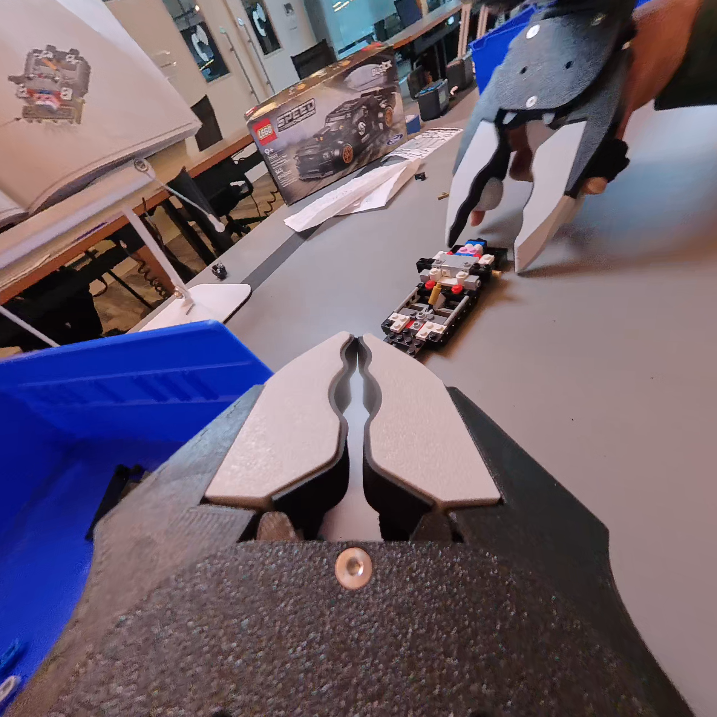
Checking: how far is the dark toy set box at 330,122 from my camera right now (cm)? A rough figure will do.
52

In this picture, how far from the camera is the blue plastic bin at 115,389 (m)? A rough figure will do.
0.21

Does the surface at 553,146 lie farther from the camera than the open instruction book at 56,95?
No.

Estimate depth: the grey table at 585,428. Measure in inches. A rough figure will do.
6

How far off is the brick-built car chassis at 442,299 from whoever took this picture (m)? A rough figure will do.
0.24

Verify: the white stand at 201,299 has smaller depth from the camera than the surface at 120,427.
No.

